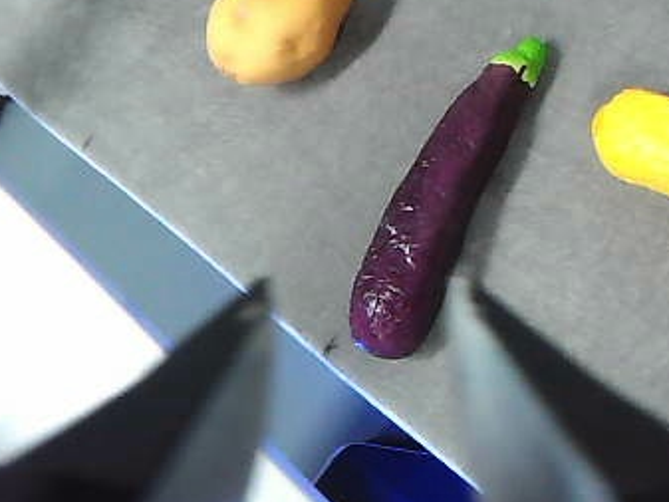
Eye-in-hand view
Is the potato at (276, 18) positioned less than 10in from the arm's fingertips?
No
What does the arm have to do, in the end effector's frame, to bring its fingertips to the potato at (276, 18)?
Left by 1.8in, down by 1.7in and forward by 13.2in
